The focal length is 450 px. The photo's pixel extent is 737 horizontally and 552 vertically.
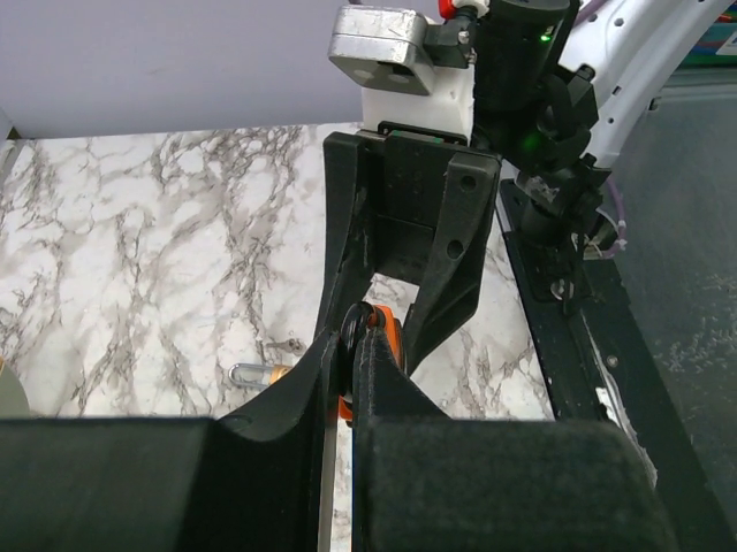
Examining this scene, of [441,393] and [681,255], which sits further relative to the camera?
[681,255]

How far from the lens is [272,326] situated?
1.714 feet

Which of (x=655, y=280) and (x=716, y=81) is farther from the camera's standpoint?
(x=716, y=81)

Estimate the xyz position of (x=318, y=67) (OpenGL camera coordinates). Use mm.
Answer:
(-84, 330, -690)

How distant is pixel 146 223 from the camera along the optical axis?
60.9 centimetres

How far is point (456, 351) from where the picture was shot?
1.651 ft

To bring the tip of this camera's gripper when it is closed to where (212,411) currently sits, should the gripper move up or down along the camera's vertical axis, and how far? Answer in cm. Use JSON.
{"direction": "down", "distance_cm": 11.6}

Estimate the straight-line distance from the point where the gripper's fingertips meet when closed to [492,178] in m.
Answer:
0.10

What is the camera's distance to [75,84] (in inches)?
27.08

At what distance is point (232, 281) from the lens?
1.826 ft

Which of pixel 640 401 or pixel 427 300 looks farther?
pixel 640 401

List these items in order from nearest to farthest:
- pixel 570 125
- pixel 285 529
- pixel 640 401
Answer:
pixel 285 529 < pixel 570 125 < pixel 640 401

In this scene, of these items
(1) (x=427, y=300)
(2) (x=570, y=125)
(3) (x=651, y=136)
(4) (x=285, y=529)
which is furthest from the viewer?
(3) (x=651, y=136)

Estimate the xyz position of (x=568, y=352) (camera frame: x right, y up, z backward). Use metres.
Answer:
(0.218, -0.078, -0.501)

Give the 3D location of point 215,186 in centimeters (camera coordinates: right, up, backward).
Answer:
(-22.5, 13.7, -64.7)

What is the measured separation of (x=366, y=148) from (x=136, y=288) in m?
0.44

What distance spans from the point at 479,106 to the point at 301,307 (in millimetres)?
334

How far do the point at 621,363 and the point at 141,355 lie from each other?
0.53m

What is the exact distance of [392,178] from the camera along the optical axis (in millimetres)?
240

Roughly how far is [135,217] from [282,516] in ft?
2.16

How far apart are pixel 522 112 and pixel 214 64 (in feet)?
1.79

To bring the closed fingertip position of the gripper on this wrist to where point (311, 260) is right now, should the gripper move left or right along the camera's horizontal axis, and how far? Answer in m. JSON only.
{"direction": "left", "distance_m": 0.070}

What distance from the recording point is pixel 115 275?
0.56 m

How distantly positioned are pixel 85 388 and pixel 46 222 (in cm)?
27.2

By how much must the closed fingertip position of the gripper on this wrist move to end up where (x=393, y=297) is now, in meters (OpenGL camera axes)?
(0.032, 0.000, -0.393)

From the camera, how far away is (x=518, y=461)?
0.03m

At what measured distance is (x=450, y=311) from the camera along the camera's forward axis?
0.26m
